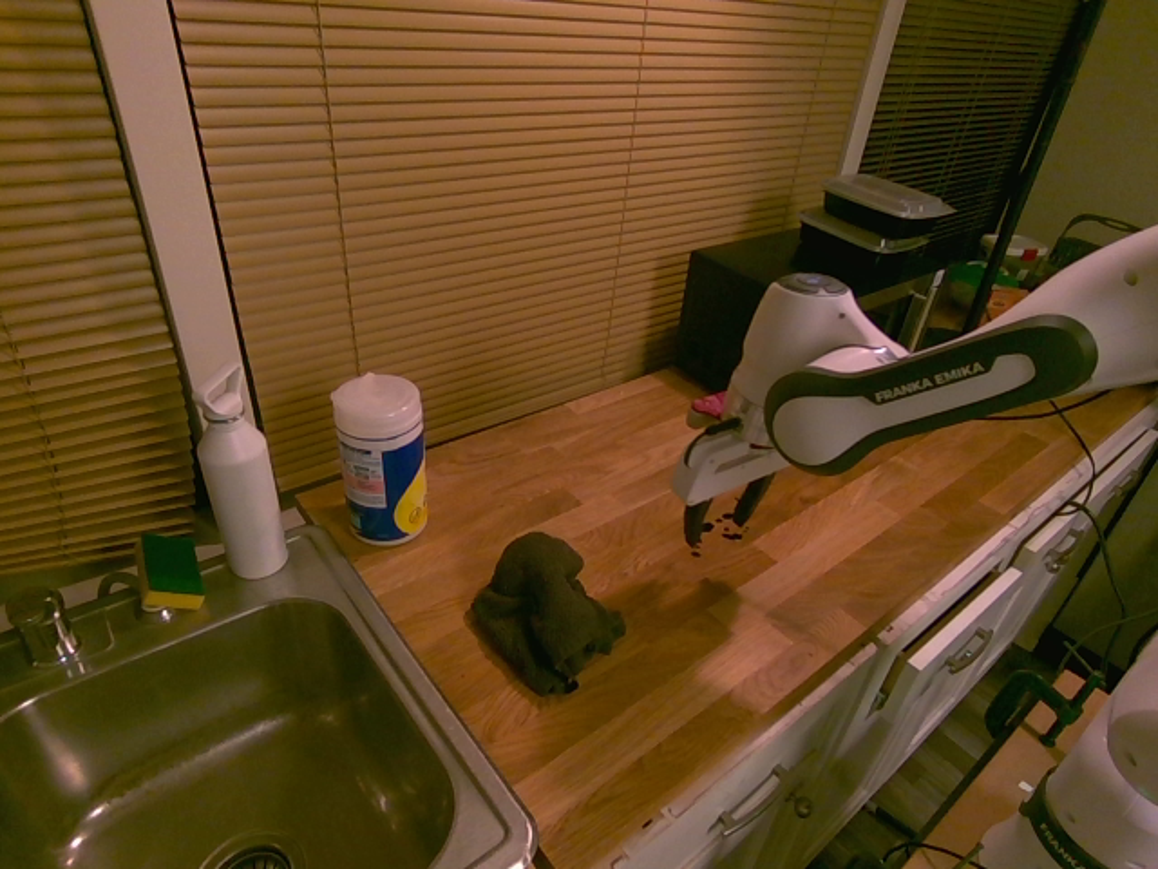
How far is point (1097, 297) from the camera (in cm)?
50.3
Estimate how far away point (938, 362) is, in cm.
55.1
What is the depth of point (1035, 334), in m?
0.511
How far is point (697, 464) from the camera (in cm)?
76.1
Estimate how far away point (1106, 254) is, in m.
0.517
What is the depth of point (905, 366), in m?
0.568
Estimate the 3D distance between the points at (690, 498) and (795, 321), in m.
0.220
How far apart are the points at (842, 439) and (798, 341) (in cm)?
12.8
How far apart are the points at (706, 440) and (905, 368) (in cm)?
23.6
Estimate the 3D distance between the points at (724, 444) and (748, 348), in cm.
10.5
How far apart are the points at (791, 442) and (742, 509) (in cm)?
30.0
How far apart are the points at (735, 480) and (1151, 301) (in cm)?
41.6
